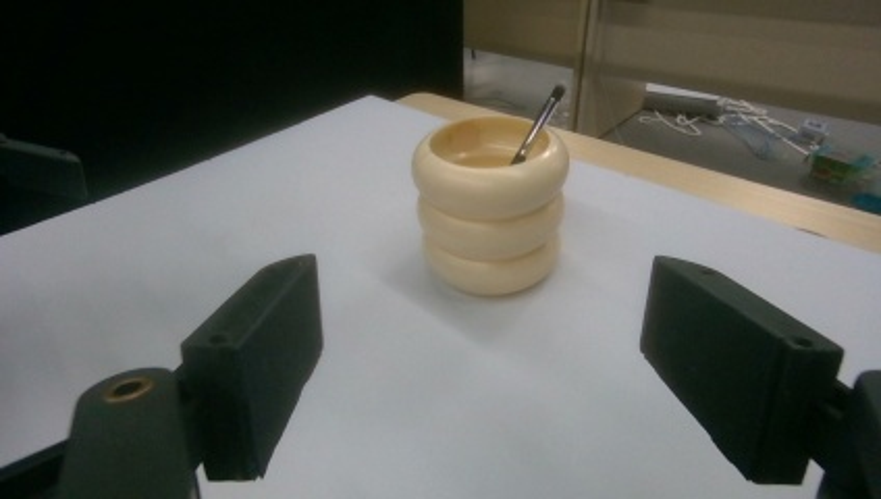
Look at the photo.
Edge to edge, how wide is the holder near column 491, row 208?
3.7 in
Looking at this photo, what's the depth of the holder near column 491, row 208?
Estimated at 10.6 in.
